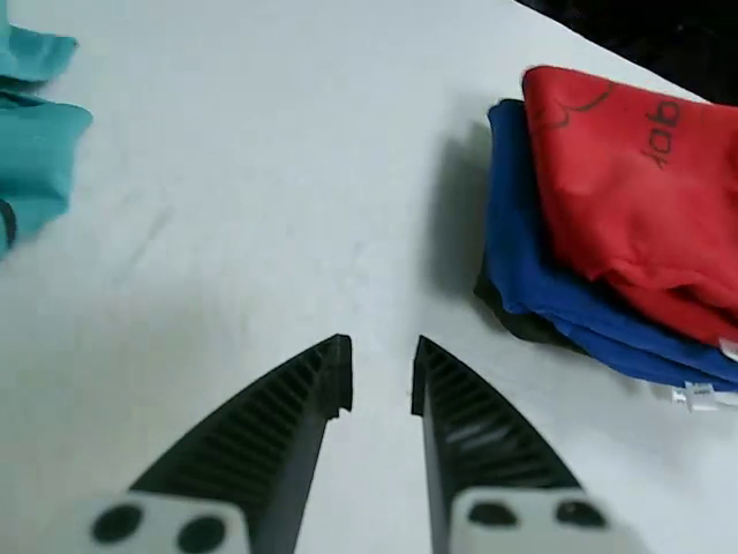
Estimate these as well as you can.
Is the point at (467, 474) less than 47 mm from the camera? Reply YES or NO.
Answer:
NO
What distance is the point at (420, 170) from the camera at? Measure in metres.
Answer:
0.293 m from the camera.
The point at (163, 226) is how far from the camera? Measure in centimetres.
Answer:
Estimated at 23.2 cm.
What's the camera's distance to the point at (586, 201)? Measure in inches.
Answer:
It's about 8.4 in away.
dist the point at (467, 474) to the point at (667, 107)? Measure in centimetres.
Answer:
It comes to 26.0 cm.
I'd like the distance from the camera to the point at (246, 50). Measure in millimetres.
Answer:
Its depth is about 294 mm.
